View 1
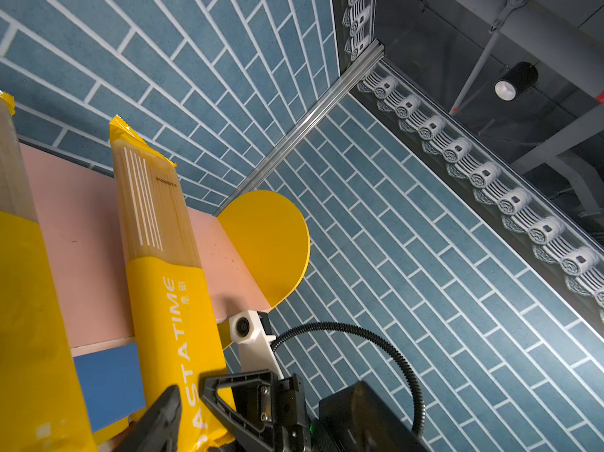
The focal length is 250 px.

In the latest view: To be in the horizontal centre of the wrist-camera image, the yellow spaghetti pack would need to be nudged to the right.
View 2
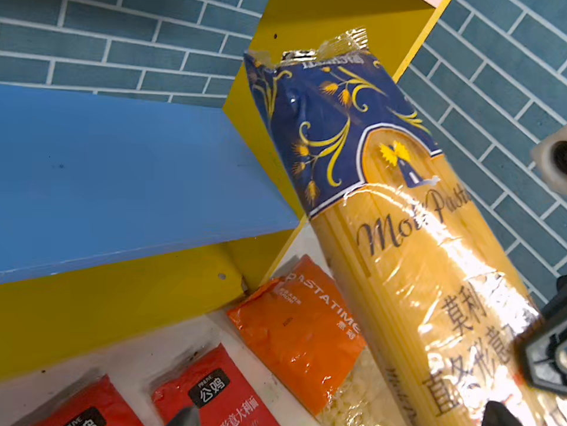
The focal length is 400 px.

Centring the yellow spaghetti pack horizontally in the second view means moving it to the left.
